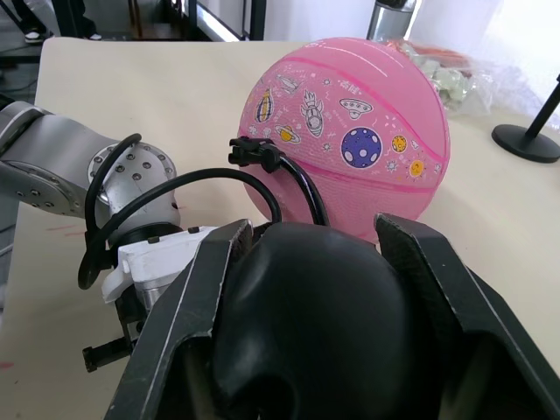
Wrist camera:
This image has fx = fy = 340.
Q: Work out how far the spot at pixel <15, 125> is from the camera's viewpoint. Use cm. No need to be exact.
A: 21
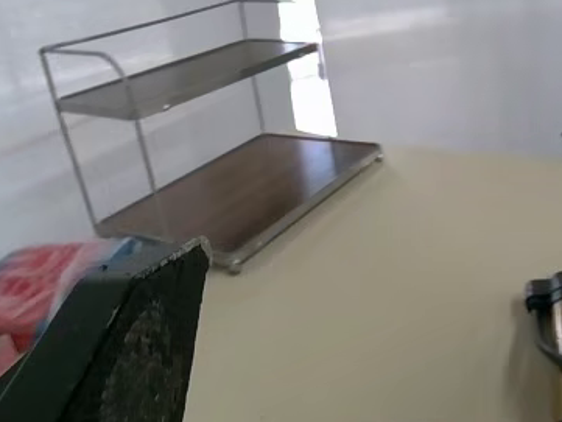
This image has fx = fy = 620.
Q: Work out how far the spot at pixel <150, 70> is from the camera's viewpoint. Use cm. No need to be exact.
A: 73
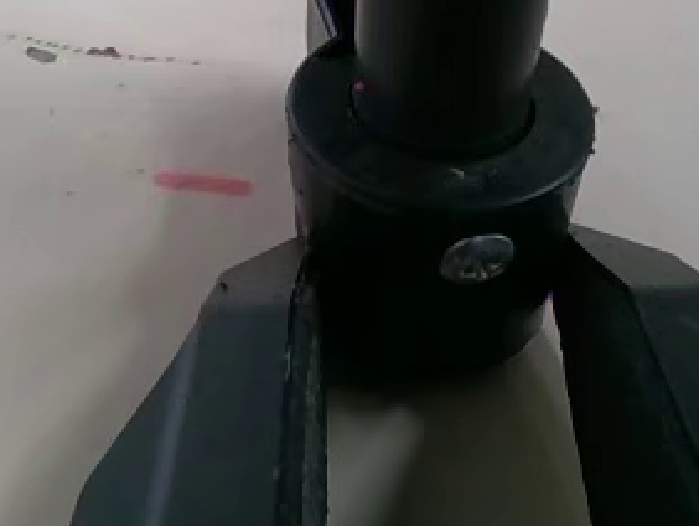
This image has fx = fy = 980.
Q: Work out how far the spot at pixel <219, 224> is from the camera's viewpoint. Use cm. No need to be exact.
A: 11
